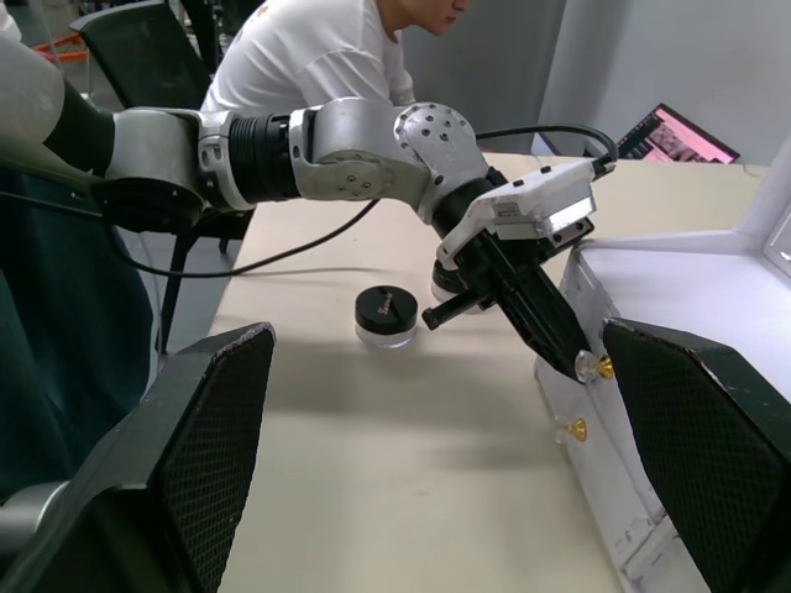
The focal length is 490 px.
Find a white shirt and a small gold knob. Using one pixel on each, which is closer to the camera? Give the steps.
White shirt: at (300, 54), depth ≈ 89.1 cm
Small gold knob: at (577, 429), depth ≈ 29.4 cm
Comparison: 29.4 < 89.1
Answer: small gold knob
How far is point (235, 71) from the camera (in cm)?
93.4
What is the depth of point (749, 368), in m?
0.071
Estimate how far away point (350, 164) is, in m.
0.295
